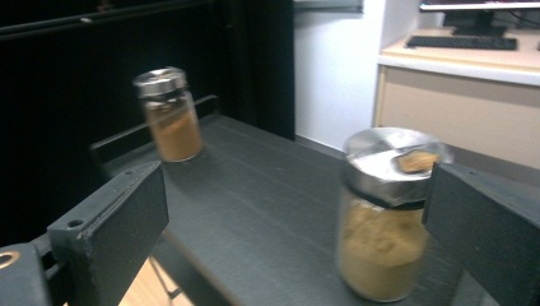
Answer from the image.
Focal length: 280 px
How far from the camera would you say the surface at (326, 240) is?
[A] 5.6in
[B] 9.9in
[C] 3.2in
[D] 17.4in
B
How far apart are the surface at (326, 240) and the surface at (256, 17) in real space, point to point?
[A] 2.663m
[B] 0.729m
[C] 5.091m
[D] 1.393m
D
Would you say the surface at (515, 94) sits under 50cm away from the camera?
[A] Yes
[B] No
B
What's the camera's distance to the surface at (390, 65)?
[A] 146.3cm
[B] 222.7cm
A
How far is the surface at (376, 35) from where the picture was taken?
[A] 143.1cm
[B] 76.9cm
A
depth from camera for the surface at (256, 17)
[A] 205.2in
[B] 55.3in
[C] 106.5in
B
